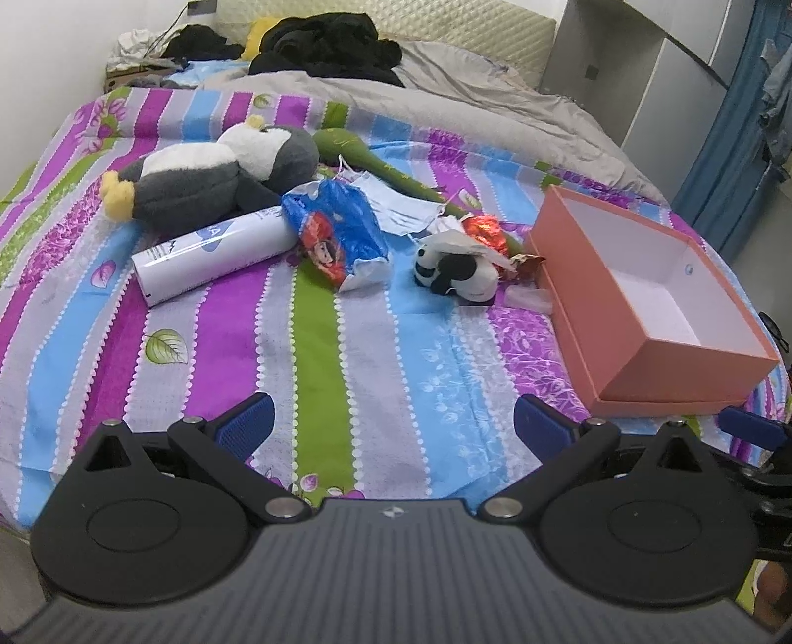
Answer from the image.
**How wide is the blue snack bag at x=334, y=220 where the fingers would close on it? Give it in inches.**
3.6 in

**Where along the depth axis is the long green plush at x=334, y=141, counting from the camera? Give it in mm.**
627 mm

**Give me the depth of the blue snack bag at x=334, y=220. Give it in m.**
0.430 m

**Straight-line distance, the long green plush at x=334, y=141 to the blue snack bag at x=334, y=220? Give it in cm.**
28.6 cm

